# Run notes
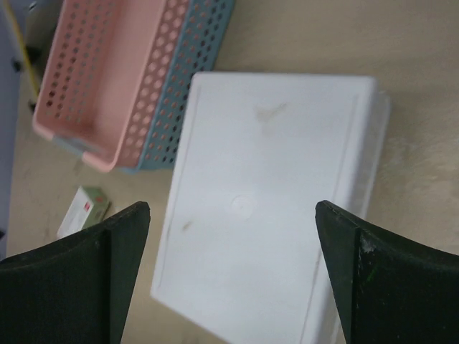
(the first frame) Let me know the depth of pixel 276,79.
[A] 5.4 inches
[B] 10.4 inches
B
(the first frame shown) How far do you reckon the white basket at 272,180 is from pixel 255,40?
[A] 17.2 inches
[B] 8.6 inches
B
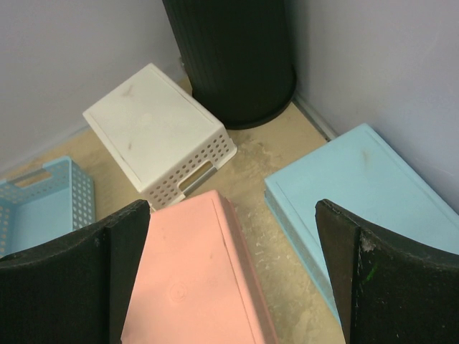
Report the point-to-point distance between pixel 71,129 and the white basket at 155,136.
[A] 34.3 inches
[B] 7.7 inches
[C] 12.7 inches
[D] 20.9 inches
C
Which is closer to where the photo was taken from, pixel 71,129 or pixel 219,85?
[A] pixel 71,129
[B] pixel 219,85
B
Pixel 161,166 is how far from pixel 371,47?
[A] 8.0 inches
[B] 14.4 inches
B
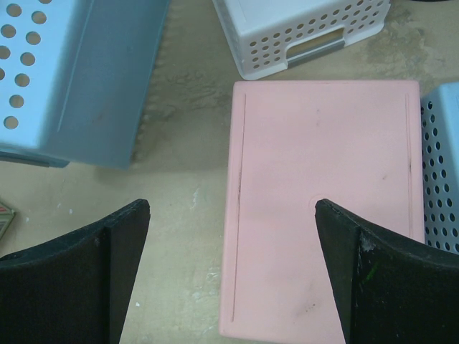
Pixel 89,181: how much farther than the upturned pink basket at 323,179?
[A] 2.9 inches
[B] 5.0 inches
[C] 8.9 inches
B
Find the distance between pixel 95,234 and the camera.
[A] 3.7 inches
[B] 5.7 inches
A
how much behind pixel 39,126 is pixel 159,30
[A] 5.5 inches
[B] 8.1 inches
B
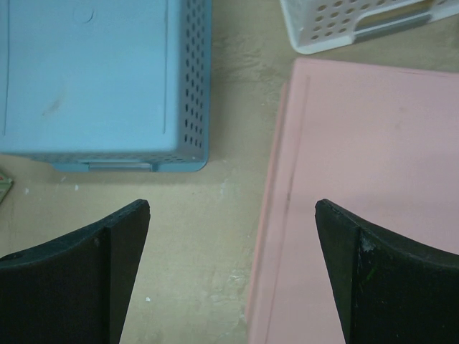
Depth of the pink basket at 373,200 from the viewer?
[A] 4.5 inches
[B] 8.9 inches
B
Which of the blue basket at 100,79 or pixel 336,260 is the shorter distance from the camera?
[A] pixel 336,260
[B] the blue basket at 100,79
A
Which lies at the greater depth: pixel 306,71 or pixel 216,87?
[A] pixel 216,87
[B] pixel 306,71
A
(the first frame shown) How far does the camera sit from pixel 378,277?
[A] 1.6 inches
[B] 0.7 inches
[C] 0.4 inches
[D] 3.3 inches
D
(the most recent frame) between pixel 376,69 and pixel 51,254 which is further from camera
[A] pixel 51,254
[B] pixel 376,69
B
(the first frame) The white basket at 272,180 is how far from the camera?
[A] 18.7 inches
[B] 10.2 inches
B
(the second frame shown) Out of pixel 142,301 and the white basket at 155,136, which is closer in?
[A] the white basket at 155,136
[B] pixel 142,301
B
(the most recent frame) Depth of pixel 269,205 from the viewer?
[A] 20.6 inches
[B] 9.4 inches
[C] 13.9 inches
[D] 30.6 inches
B
